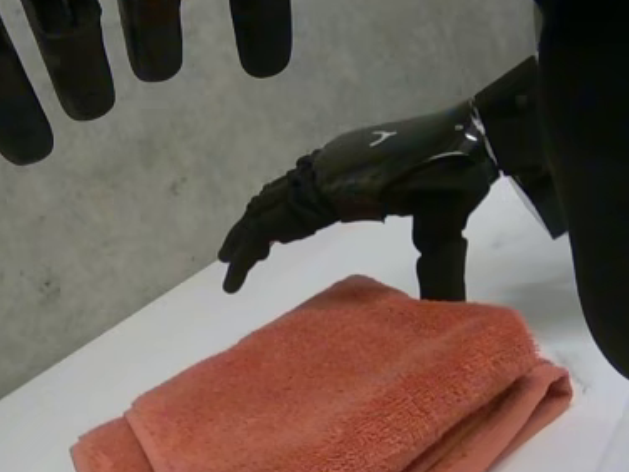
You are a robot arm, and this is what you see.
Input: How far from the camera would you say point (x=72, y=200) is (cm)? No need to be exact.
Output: 70 centimeters
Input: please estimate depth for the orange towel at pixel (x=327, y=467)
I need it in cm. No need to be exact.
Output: 26 centimeters
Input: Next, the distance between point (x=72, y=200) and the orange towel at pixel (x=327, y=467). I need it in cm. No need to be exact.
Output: 52 centimeters
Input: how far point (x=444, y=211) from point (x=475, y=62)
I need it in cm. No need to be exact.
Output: 114 centimeters
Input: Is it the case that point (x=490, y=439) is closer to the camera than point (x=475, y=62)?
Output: Yes
